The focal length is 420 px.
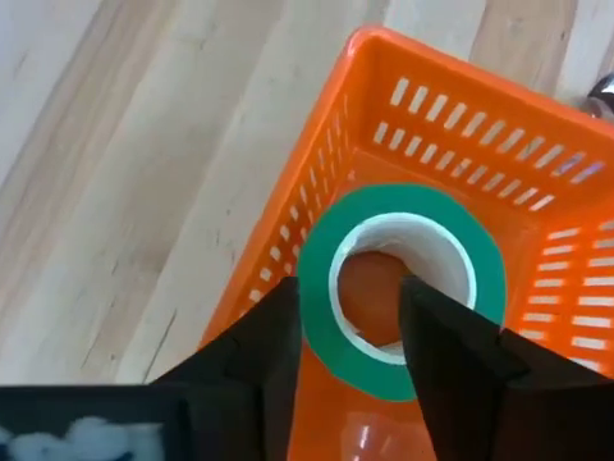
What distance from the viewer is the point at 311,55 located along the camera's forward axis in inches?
7.43

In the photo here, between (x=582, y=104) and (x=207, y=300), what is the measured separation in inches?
7.38

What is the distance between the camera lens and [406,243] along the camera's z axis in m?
0.143

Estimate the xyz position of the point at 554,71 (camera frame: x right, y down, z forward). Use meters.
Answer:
(0.117, -0.075, 0.191)

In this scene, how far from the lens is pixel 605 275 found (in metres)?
0.133

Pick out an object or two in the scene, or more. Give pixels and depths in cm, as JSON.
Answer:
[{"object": "orange basket", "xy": [577, 277], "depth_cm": 14.5}, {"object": "green tape roll", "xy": [473, 272], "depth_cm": 11.5}]

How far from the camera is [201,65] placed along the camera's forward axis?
0.186m

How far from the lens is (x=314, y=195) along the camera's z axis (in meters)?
0.143

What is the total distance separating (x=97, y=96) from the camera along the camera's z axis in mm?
182

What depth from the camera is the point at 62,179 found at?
0.174 metres

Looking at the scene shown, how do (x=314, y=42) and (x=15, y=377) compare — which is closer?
(x=15, y=377)

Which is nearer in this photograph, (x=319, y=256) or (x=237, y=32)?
(x=319, y=256)

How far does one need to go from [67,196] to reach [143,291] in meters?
0.051

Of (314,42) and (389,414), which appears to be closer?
(389,414)

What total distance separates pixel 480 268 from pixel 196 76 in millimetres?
143

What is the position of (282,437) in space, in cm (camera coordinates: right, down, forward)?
(-0.5, 4.0, 8.1)

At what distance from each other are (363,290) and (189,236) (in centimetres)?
7.3

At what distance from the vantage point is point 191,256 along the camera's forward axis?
169mm
